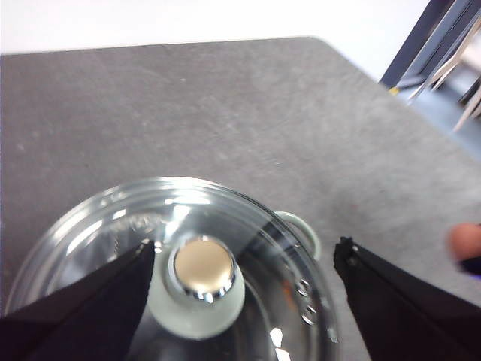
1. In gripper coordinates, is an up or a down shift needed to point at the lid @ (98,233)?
The gripper should go down.
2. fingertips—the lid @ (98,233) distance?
205 mm away.
